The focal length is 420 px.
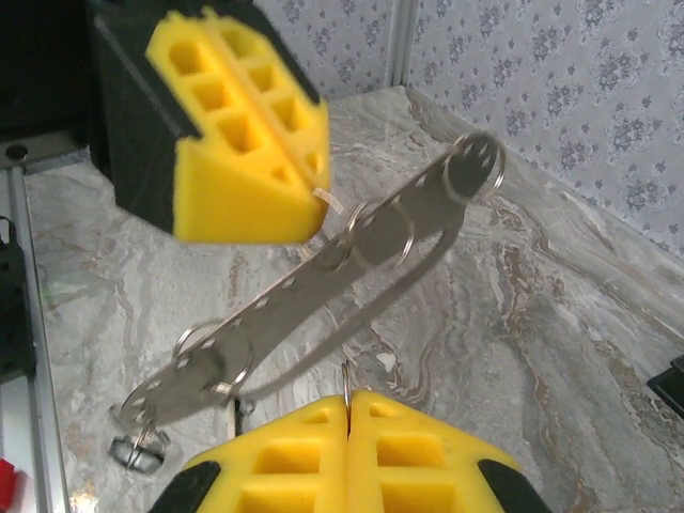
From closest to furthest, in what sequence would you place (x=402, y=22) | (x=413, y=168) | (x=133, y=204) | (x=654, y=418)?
(x=133, y=204) < (x=654, y=418) < (x=413, y=168) < (x=402, y=22)

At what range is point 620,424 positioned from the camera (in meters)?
0.39

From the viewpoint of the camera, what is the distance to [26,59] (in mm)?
108

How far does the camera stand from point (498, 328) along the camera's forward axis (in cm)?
45.6

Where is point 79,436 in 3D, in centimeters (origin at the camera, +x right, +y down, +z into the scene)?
(-23.0, 15.7, 36.0)

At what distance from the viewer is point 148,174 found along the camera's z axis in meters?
0.11

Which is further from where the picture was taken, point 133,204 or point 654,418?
point 654,418

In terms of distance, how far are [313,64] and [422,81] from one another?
0.774 feet

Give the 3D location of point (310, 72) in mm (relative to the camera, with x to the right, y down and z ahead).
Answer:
(-65, -366, 823)

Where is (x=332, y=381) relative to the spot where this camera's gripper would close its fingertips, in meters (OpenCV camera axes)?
(-0.011, 0.085, 0.313)

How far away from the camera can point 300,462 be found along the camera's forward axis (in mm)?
73

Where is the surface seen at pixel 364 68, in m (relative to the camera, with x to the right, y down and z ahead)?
(0.046, -0.401, 0.886)

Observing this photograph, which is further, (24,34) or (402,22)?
(402,22)

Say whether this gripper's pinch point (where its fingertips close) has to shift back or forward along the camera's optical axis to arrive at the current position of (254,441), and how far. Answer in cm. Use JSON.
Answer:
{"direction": "back", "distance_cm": 2.3}

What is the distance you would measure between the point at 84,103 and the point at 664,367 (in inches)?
21.16

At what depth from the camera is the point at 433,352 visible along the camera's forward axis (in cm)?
43.4

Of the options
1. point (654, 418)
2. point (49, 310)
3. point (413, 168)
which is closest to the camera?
point (654, 418)

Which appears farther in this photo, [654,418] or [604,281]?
[604,281]

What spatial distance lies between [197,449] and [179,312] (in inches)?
6.05

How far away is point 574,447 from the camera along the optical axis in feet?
1.21

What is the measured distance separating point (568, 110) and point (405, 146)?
0.830 feet

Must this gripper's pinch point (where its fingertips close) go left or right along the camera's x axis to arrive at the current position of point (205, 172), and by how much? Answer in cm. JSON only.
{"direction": "left", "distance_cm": 3.4}

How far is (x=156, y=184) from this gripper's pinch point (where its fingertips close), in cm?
7.7

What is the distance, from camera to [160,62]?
0.10 m

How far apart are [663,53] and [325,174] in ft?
1.98

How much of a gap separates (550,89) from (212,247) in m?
0.56

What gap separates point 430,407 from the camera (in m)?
0.39
